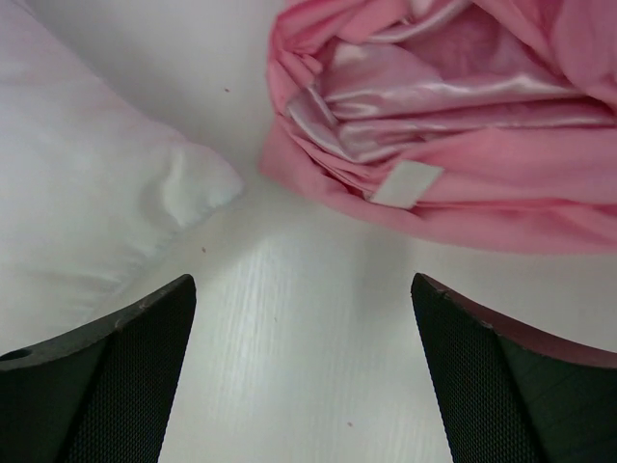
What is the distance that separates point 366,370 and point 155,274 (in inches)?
7.51

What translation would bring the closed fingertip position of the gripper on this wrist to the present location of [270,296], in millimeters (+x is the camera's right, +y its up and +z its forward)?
(-27, -31, 153)

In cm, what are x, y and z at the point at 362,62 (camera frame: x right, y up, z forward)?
(4.0, 12.4, 27.2)

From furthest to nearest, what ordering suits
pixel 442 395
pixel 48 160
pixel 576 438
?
pixel 48 160, pixel 442 395, pixel 576 438

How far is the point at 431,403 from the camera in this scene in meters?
0.276

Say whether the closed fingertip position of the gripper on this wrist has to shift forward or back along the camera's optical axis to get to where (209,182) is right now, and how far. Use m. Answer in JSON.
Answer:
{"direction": "forward", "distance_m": 0.061}

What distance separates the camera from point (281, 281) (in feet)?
0.989

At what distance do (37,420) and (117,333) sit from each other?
2.8 cm

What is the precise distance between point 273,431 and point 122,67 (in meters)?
0.341

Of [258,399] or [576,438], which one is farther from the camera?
[258,399]

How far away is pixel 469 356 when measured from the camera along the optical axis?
9.7 cm

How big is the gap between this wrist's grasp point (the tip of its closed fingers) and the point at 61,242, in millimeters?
132

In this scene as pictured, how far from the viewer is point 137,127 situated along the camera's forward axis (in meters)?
0.202

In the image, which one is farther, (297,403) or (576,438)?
(297,403)

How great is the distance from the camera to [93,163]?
18.8 cm

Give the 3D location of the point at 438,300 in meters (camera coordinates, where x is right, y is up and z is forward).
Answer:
(0.042, -0.022, 0.121)

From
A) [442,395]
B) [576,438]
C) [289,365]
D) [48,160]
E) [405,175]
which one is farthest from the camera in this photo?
[289,365]

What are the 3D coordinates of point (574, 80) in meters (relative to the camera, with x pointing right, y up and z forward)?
(0.164, 0.093, 0.229)

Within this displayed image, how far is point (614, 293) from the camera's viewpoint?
0.259 m

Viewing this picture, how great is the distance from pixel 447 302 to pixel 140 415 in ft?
0.302

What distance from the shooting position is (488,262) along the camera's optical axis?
275 millimetres

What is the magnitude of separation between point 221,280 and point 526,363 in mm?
264

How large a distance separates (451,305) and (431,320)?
0.068 ft

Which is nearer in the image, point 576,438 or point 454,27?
point 576,438

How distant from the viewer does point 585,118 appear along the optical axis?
0.822ft

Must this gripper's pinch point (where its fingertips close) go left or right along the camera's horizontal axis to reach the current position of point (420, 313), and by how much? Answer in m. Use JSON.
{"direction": "right", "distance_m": 0.044}

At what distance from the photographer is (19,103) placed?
7.45 inches
